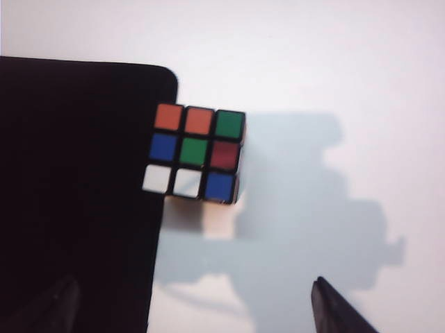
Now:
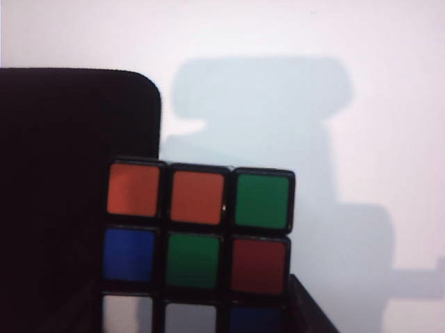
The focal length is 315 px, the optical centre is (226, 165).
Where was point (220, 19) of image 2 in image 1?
[212, 40]
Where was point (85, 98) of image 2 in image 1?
[131, 81]
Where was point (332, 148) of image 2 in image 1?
[274, 115]
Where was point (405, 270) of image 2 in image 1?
[316, 189]
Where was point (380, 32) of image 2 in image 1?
[305, 49]
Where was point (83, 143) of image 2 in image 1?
[128, 107]
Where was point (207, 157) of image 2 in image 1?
hidden
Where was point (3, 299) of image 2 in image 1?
[71, 199]
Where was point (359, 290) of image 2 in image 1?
[288, 200]
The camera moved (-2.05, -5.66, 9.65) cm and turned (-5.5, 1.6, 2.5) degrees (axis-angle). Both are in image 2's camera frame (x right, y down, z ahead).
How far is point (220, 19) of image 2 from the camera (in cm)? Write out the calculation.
Same point in image 1: (212, 40)
Lens distortion: small
Corrected for the turn = (212, 40) rotated by (5.5, -1.6, -2.5) degrees = (196, 4)
Shift in x = 196 - 220 = -24 px
Pixels from centre = 196 - 226 = -30 px
Depth = (focal length × move right - pixels from centre × move ahead) / shift = (315 × (-2.05) - (-30) × 9.65) / (-24) = (-645.75 - (-289.5)) / (-24) = -356.25 / (-24) = 14.8 cm
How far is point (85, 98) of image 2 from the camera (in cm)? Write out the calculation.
Same point in image 1: (131, 81)
Lens distortion: small
Corrected for the turn = (131, 81) rotated by (5.5, -1.6, -2.5) degrees = (114, 51)
Shift in y = 51 - 98 = -47 px
Pixels from centre = 51 - 165 = -114 px
Depth = (focal length × move down - pixels from centre × move ahead) / shift = (315 × (-5.66) - (-114) × 9.65) / (-47) = (-1782.9 - (-1100.1)) / (-47) = -682.8 / (-47) = 14.5 cm
